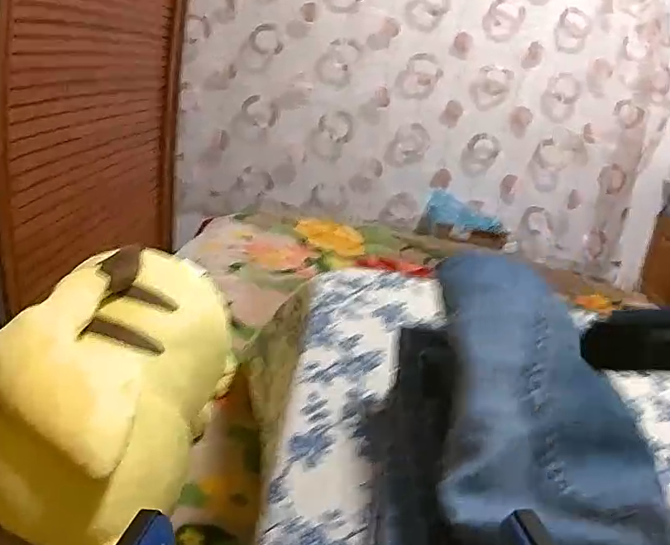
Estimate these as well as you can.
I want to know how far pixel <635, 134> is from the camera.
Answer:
~197.6 centimeters
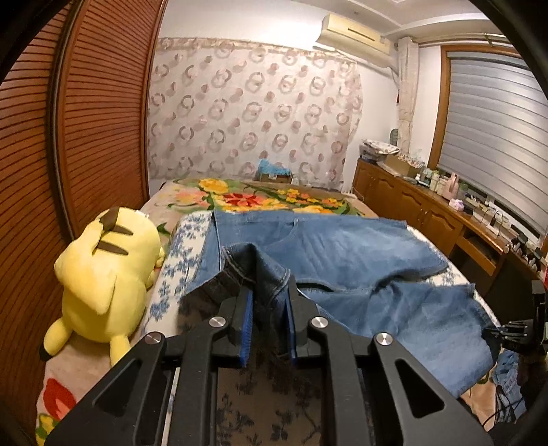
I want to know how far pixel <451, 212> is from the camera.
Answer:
~106.5 centimeters
